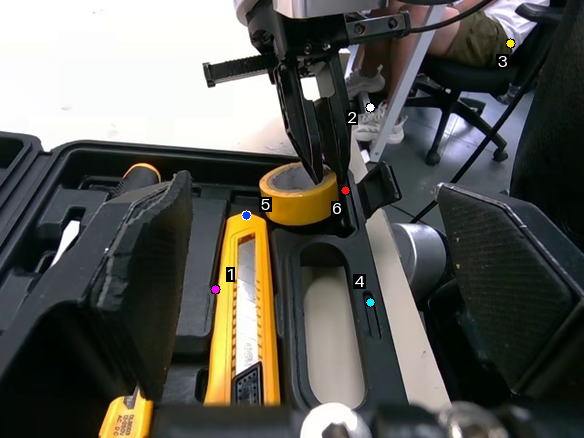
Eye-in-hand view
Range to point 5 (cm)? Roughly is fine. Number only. 22
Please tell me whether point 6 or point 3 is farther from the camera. point 3
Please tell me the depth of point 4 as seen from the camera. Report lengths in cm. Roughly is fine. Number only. 18
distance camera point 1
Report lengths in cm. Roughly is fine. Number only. 18
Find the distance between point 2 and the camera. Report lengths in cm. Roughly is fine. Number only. 137
